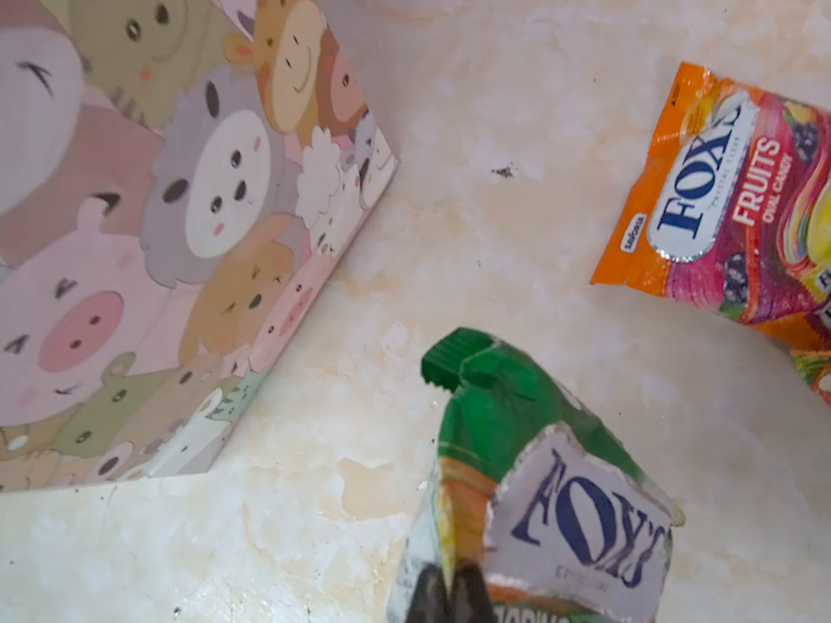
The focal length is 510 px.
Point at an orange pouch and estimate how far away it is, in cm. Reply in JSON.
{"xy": [746, 200], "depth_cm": 26.2}
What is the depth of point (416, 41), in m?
0.363
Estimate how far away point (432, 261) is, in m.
0.312
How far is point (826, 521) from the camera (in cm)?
24.6
